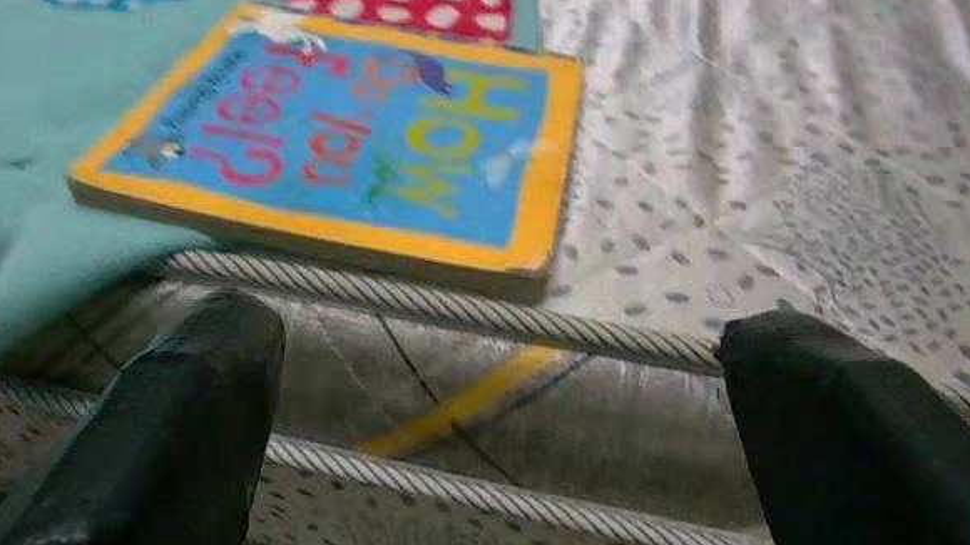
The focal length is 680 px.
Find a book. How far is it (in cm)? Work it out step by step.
Position in the image: (357, 144)
Opposite edges: (141, 101), (564, 181)
Span in pixels = √((564 - 141)² + (181 - 101)²) = 430 px
Real span ≈ 18.9 cm
Distance from the camera = focal length · real span / span in pixels = 680 · 18.9 / 430 = 29.9 cm
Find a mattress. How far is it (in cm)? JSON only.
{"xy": [780, 152], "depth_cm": 32.1}
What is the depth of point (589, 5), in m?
0.417
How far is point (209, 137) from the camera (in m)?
0.288
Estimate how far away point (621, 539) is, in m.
0.258
